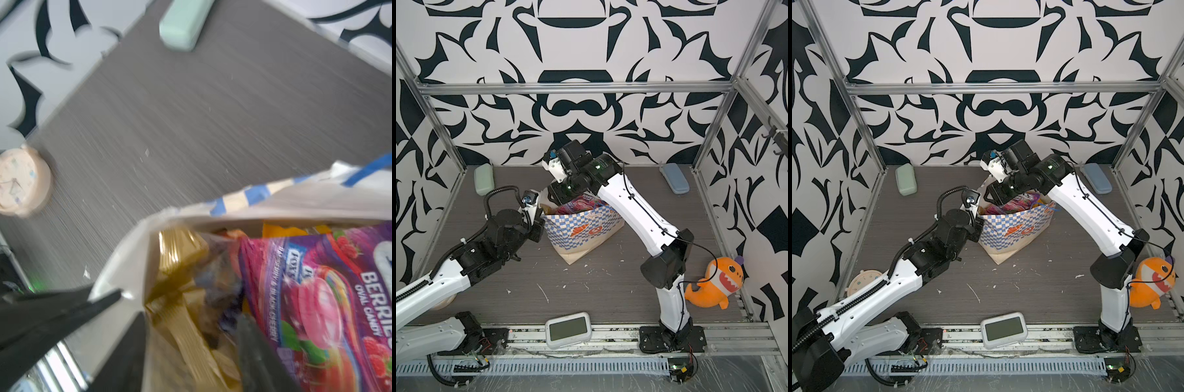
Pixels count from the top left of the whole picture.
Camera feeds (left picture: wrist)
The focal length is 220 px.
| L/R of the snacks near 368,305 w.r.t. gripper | right |
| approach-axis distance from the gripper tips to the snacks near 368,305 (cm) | 6 |
